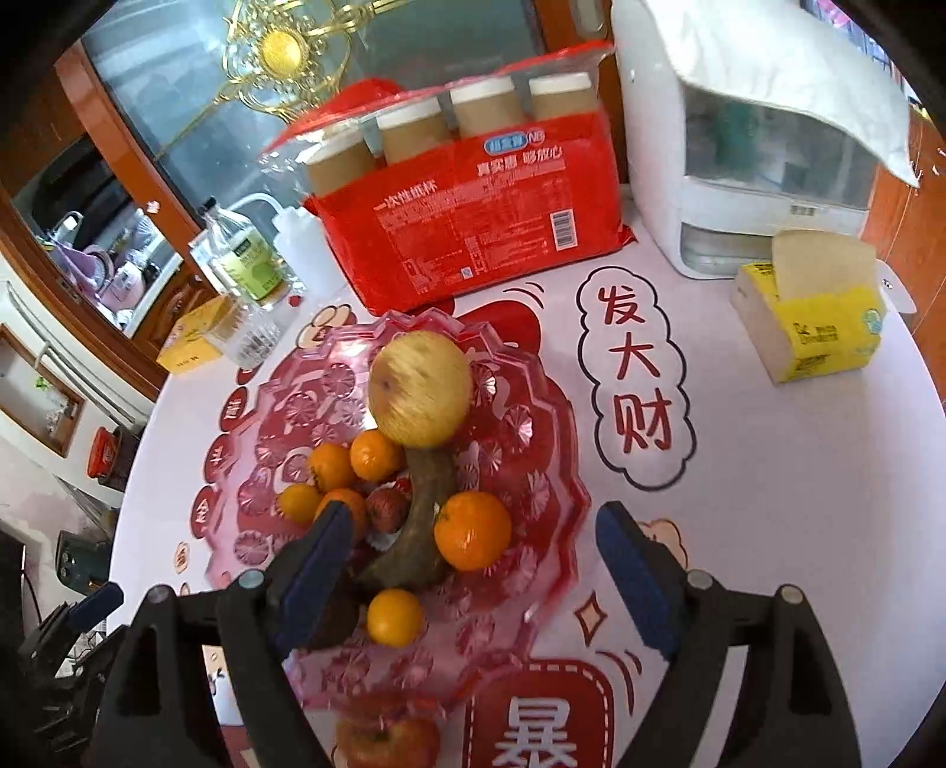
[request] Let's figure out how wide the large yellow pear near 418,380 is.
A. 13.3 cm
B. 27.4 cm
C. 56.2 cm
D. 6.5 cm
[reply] D
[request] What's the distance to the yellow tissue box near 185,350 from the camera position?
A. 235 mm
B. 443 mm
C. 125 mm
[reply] B
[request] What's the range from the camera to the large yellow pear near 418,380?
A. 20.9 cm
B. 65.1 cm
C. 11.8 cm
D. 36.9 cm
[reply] A
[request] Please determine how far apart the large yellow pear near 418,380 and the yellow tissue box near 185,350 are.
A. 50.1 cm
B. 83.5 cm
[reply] A
